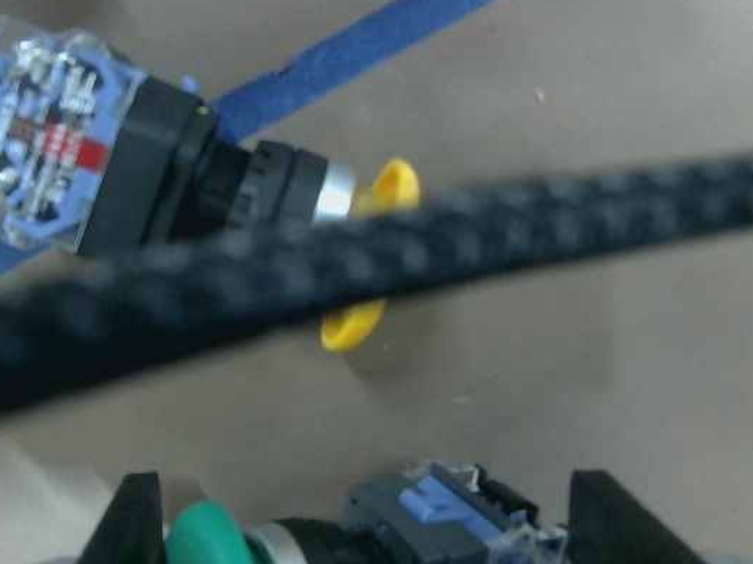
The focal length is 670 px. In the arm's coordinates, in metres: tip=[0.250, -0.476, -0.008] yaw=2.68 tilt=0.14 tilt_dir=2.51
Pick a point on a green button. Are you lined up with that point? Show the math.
Green button: pixel (275, 553)
Going straight down, the gripper lands at: (358, 485)
Offset right in the picture ~ -0.023 m
Offset up in the picture ~ 0.009 m (measured in the arm's xy plane; from this camera angle, the point appears below the landing spot)
Picture right, in the arm's axes = (cos(yaw), sin(yaw)) = (cos(2.68), sin(2.68)) = (-0.895, 0.445)
Picture up, in the arm's axes = (-sin(yaw), cos(yaw)) = (-0.445, -0.895)
Move = offset right * picture right + offset up * picture up = -0.023 * (-0.895, 0.445) + 0.009 * (-0.445, -0.895) = (0.017, -0.018) m
New position = tip + move = (0.250, -0.476) + (0.017, -0.018) = (0.267, -0.494) m
Distance to move = sqrt(0.017**2 + (-0.018)**2) = 0.025 m
Lined up (within 0.02 m)? 0.025 >= 0.02, so no
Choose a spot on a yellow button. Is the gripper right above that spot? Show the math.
Yellow button: pixel (117, 172)
Going straight down, the gripper lands at: (358, 485)
Offset right in the picture ~ -0.046 m
Offset up in the picture ~ 0.077 m
Picture right, in the arm's axes = (cos(yaw), sin(yaw)) = (cos(2.68), sin(2.68)) = (-0.895, 0.445)
Picture up, in the arm's axes = (-sin(yaw), cos(yaw)) = (-0.445, -0.895)
Move = offset right * picture right + offset up * picture up = -0.046 * (-0.895, 0.445) + 0.077 * (-0.445, -0.895) = (0.007, -0.089) m
New position = tip + move = (0.250, -0.476) + (0.007, -0.089) = (0.257, -0.565) m
Distance to move = sqrt(0.007**2 + (-0.089)**2) = 0.089 m
Lined up (within 0.02 m)? 0.089 >= 0.02, so no
